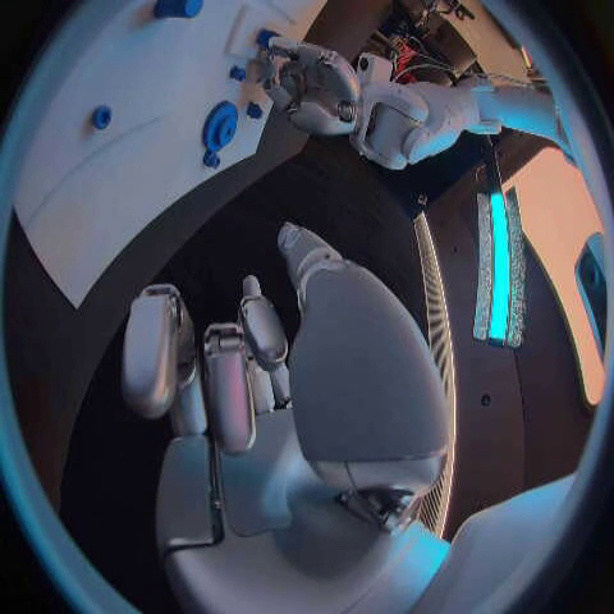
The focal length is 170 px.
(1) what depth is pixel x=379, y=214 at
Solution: 165.9 centimeters
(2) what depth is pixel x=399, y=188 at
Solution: 219.9 centimeters
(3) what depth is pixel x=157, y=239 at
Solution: 20.6 centimeters
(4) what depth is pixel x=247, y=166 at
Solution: 35.0 centimeters
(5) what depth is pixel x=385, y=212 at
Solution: 176.9 centimeters
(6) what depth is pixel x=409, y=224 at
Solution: 217.3 centimeters
